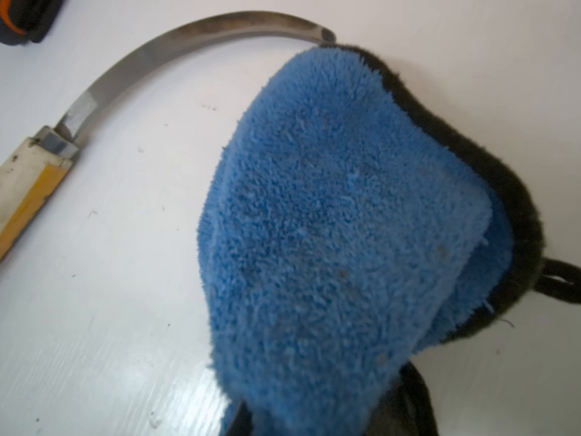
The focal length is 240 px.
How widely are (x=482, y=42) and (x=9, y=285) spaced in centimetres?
30.2

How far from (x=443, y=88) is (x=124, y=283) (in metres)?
0.205

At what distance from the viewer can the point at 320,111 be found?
0.093m

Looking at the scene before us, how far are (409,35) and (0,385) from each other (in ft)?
0.957

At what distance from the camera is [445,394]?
0.114 metres

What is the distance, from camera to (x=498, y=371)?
114mm

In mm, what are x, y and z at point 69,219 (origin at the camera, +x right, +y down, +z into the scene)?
(-130, 1, 144)

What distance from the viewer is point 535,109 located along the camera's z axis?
13.1 centimetres

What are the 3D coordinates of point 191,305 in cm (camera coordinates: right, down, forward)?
(-5.3, 4.3, 13.1)

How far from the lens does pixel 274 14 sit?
0.148m

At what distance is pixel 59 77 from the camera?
0.522 feet

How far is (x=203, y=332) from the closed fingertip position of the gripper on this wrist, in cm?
5.7

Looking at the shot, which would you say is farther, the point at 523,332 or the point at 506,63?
the point at 506,63

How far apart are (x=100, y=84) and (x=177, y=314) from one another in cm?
14.0

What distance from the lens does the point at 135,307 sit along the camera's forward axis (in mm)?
133

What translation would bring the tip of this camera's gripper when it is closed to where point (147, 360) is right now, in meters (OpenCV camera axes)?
(-0.076, 0.020, 0.033)

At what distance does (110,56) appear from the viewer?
0.518 ft

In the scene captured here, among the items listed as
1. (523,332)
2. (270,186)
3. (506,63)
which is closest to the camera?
(270,186)

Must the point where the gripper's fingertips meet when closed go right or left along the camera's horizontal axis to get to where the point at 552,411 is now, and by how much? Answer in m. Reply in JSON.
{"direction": "right", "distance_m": 0.116}

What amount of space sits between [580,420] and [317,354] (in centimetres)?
14.0

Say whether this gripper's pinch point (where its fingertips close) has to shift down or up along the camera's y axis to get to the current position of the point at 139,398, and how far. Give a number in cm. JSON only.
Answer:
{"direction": "down", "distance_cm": 3.7}

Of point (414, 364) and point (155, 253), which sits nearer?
point (414, 364)

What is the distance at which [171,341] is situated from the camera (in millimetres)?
129

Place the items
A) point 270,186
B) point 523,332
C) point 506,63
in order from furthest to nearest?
1. point 506,63
2. point 523,332
3. point 270,186

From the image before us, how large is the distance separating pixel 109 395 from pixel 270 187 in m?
0.137

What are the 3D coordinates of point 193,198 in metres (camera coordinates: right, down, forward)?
(-0.055, -0.010, 0.139)
